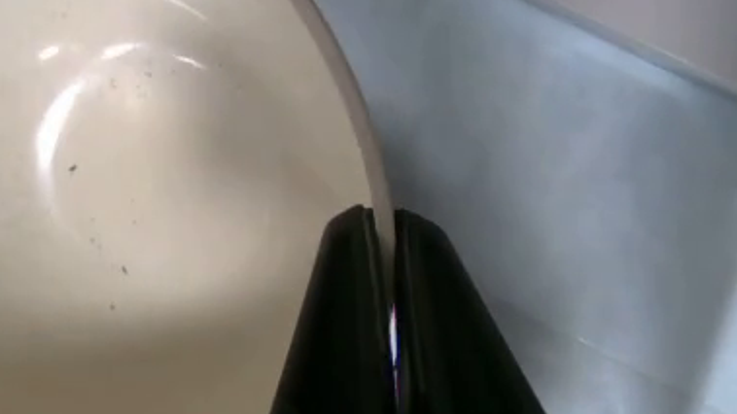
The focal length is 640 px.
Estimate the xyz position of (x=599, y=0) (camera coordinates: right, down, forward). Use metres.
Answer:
(0.177, -0.158, 0.510)

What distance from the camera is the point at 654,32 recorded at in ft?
1.666

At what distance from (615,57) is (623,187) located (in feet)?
0.397

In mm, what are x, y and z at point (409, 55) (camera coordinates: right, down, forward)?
(39, -147, 636)

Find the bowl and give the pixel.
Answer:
(39, 191)

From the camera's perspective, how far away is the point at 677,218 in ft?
2.030

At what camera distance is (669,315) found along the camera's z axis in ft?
2.060

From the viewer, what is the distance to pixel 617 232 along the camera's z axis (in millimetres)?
627

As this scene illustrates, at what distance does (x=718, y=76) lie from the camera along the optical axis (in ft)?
1.660

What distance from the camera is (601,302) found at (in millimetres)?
635

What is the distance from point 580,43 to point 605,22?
106 mm

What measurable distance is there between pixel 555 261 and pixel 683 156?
150mm

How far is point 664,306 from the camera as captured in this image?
0.627m

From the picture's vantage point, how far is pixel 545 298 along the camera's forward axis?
2.104ft

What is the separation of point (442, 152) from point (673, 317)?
275 mm
